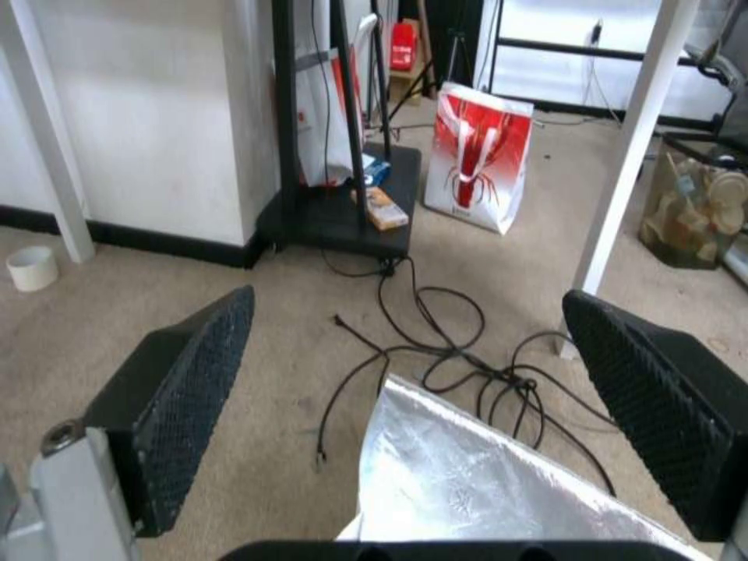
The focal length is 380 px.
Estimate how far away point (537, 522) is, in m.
0.29
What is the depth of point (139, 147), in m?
0.91
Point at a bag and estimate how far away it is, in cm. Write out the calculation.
Position in the image: (481, 129)
Edge pixels: (432, 152), (525, 165)
Span in the image = √((525 - 432)² + (165 - 152)²) = 94 px
Physical span ≈ 29.7 cm
Depth = focal length × physical span / span in the image = 380 × 29.7 / 94 = 120.1 cm
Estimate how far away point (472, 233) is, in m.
1.25
